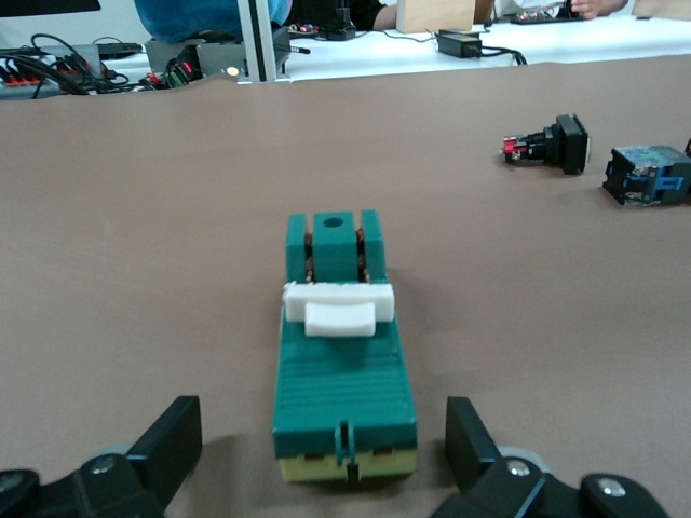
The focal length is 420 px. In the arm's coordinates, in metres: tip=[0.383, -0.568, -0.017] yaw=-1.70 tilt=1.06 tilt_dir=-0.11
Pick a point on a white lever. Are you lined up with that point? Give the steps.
White lever: pixel (337, 309)
Going straight down, the gripper lands at: (322, 421)
Gap right in the image ≈ 0.009 m
Gap up in the image ≈ 0.006 m
Image right, in the arm's axes = (cos(yaw), sin(yaw)) = (cos(-1.70), sin(-1.70)) = (-0.129, -0.992)
Image up, in the arm's axes = (-sin(yaw), cos(yaw)) = (0.992, -0.129)
Move = gap right × image right + gap up × image up = 0.009 × (-0.129, -0.992) + 0.006 × (0.992, -0.129) = (0.005, -0.010) m
Target = tip + move = (0.383, -0.568) + (0.005, -0.010) = (0.388, -0.578) m
Length of the move = √(0.005² + (-0.010)²) = 0.011 m
Lined up (within 0.02 m)? 0.011 < 0.02, so yes
